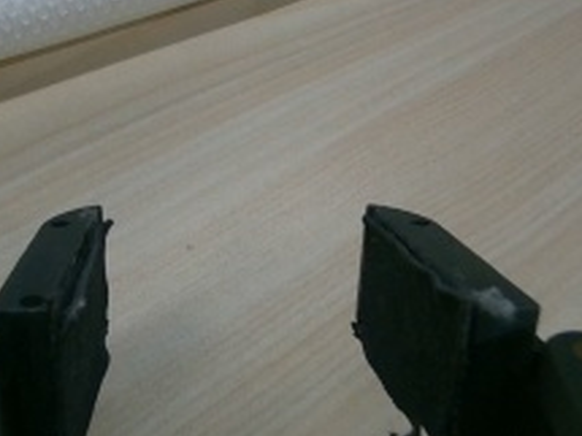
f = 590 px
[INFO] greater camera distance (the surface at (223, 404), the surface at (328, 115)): the surface at (328, 115)
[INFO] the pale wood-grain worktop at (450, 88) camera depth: 8 in
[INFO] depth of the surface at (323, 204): 7 in
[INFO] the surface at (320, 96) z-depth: 7 in
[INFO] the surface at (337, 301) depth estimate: 6 in
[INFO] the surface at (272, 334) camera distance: 6 in
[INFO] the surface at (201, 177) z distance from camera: 6 in
